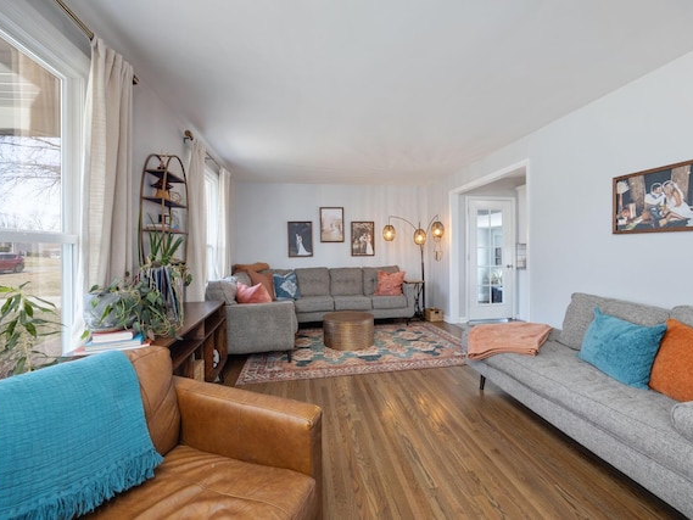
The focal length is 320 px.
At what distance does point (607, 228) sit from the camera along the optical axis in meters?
2.49

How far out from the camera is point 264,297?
3672 millimetres

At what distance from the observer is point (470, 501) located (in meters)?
1.52

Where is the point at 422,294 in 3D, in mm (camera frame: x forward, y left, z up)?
(5821, -1396, -625)

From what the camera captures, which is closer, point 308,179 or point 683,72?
point 683,72

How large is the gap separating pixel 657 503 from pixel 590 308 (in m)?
1.25

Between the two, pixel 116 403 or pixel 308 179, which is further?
pixel 308 179

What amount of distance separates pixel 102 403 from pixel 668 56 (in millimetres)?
3424

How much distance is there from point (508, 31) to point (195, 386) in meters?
2.38

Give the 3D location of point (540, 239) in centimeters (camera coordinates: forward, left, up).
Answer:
(318, -197, 21)

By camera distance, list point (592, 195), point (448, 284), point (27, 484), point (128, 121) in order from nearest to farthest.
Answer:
1. point (27, 484)
2. point (128, 121)
3. point (592, 195)
4. point (448, 284)

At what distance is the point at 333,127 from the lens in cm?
310

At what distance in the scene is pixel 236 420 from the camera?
1215 mm

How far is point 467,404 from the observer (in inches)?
96.4

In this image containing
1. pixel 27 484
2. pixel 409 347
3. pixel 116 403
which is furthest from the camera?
pixel 409 347

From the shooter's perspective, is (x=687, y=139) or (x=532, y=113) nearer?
(x=687, y=139)

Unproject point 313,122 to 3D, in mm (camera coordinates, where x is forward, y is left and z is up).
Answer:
(2989, 304, 1289)

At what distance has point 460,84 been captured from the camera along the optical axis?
231 cm

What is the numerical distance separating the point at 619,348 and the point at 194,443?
2308 mm

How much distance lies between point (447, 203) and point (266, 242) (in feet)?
10.4

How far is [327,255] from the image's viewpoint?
579 centimetres

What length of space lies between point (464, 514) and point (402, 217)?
4931mm

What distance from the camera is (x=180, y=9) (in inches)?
63.0
